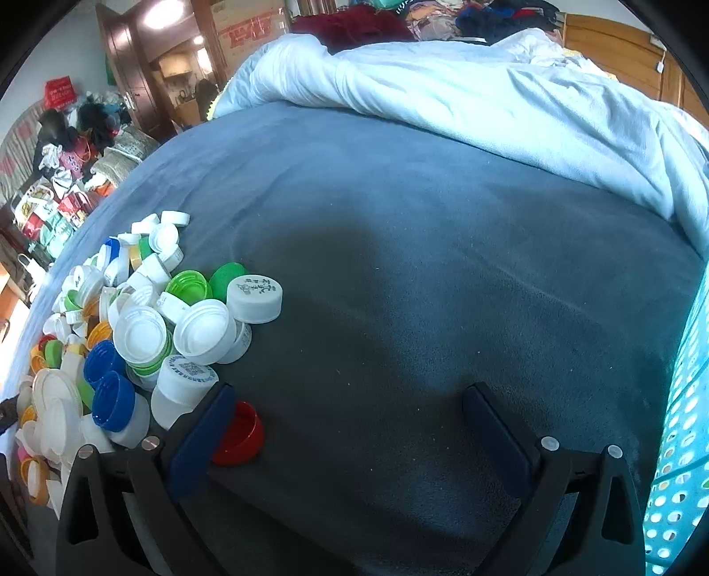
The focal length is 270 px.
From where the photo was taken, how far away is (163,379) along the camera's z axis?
96mm

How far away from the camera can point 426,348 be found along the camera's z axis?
119 mm

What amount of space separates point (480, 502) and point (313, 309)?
12.1 cm

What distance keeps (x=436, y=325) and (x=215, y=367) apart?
0.376 ft

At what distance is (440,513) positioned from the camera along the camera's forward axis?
2.94 inches

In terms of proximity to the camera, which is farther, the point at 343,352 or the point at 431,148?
the point at 431,148

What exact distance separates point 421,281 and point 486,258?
0.154 feet

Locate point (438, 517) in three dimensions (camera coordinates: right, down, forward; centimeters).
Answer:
(3.3, 7.8, 7.4)

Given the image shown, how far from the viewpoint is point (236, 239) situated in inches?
7.85

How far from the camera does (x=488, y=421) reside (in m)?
0.081

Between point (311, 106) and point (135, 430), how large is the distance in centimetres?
66.8

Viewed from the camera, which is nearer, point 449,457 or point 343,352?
point 449,457

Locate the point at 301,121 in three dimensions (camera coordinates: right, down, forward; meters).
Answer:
(-0.091, -0.357, 0.431)

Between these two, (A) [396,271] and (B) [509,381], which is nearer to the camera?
(B) [509,381]

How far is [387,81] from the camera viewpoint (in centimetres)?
31.0

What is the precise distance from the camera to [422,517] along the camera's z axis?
0.247 feet

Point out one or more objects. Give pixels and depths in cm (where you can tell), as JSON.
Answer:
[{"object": "pale duvet", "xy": [487, 101], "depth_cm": 26.0}, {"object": "red cap", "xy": [239, 437], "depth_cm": 9.5}, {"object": "perforated teal basket", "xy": [678, 442]}]

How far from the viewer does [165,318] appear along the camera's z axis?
124 millimetres
